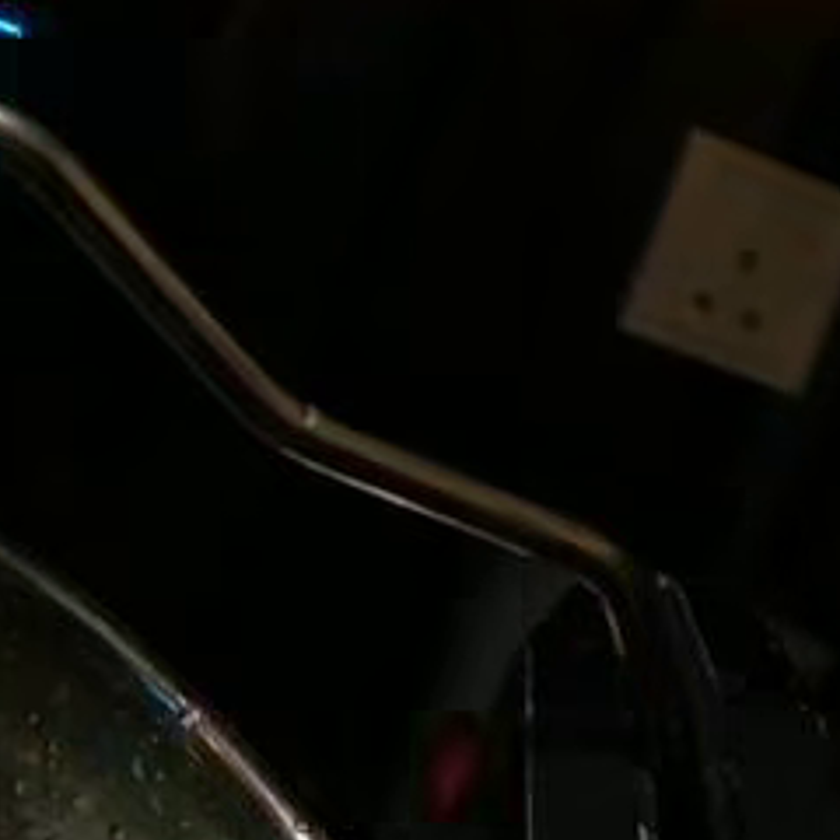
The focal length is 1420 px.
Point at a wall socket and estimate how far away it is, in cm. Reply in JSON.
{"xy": [740, 260], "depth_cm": 56.0}
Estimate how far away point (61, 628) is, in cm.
17.2
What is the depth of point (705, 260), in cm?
55.5
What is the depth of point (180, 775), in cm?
17.1
